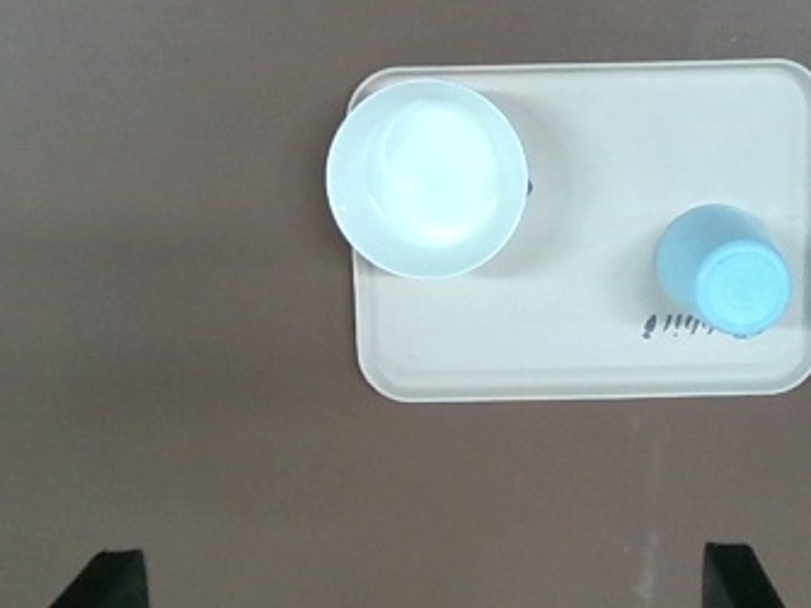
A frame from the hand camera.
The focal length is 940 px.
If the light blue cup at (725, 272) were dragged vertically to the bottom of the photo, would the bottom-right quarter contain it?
Yes
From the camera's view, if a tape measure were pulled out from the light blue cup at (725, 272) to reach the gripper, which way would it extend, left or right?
Left
